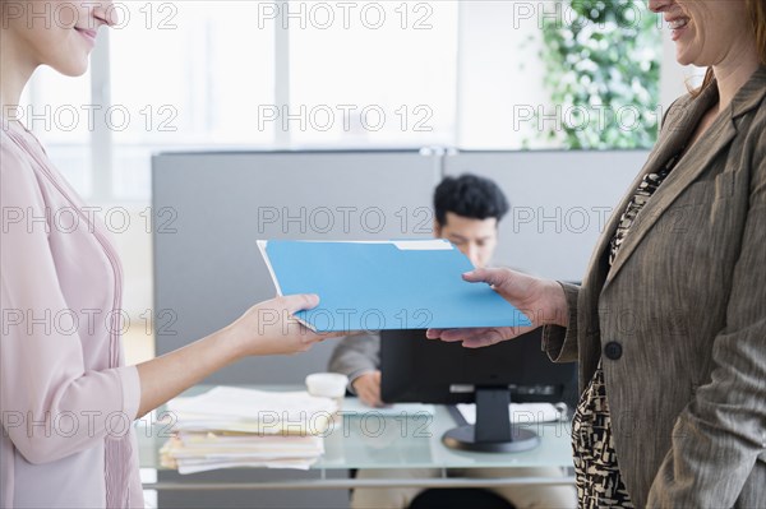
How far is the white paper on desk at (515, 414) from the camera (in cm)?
248.4
